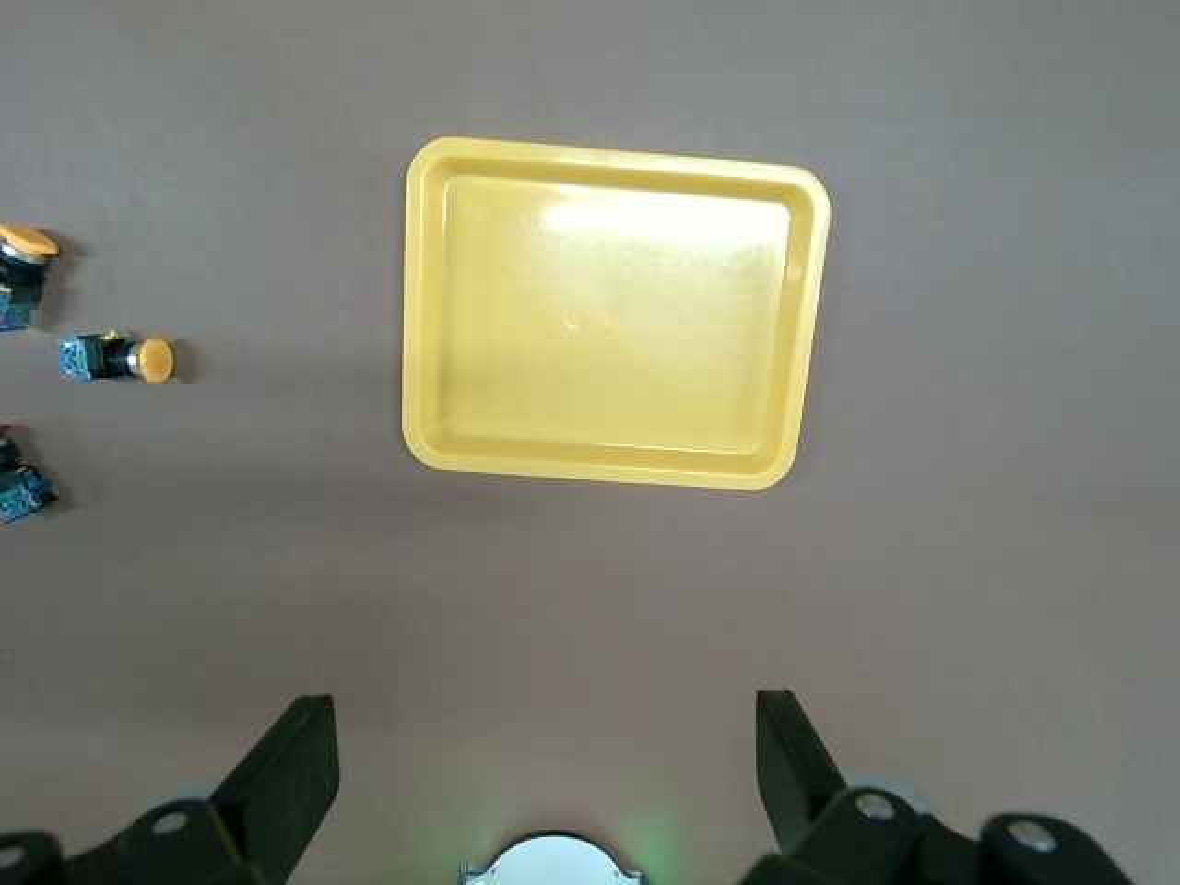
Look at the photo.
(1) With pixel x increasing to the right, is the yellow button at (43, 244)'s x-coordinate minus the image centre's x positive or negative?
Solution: Negative.
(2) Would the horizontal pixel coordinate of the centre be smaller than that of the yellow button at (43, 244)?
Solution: No.
